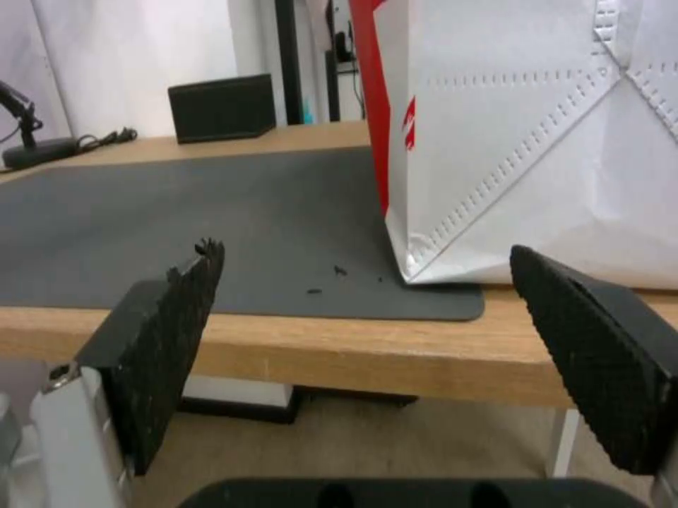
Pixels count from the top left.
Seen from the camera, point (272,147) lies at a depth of 66.9 centimeters.
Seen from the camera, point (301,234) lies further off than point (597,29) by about 18.1 centimeters.
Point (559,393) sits 19.0 centimeters from the camera.
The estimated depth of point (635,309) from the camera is 8.4 centimeters.
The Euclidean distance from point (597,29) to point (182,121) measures 79.2 centimeters.
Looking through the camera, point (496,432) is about 109.6 centimeters away.
